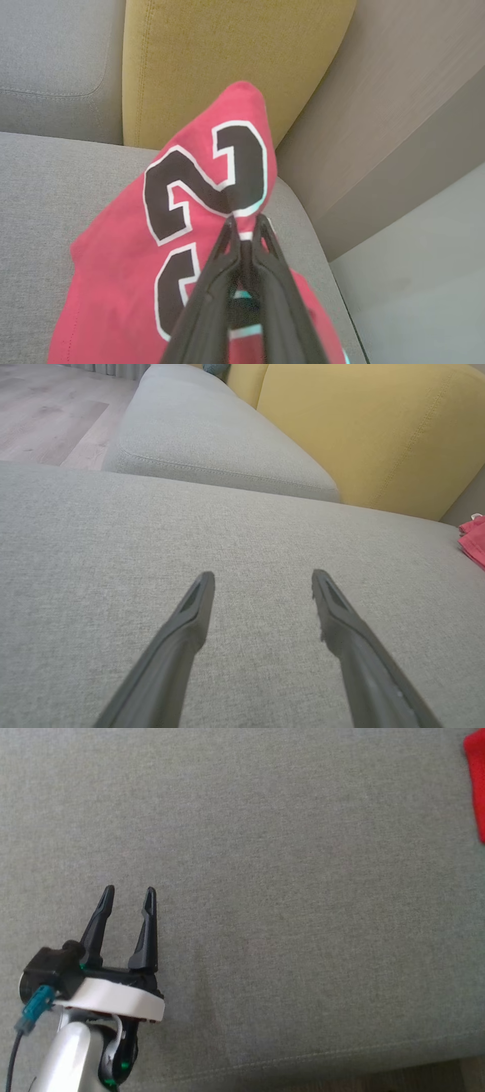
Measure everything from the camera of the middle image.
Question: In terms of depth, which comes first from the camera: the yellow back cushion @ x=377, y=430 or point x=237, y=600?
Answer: It's point x=237, y=600.

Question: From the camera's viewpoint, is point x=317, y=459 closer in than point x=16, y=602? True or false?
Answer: False

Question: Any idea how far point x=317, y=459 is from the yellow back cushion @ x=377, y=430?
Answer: That's roughly 24.5 centimeters.

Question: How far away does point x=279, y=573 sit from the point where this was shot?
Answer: Close to 21.6 centimeters.

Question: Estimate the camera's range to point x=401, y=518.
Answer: About 44.1 centimeters.

